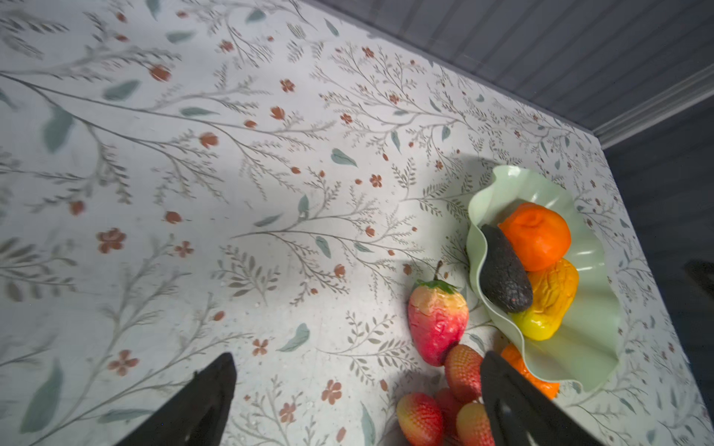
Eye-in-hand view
Is the wrinkled yellow-orange gourd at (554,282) currently positioned left of the claw? Write 1 for yes and 0 for no.
0
are the fingers sitting to the right of the near-black avocado? Write 1 for yes and 0 for no.
0
If the gripper moves 4 centimeters forward, will its fingertips undershoot the strawberry at (417,409)? Write 1 for yes and 0 for no.
1
So in this frame, is the gripper off to the right or the left of the fruit bowl at (578,355)?
Left.
hey, in this photo is the strawberry at (417,409) on the left or right side of the fruit bowl at (578,355)?
Left.
Should the robot move its gripper left or right to get away from the orange at (536,231)?
Left.
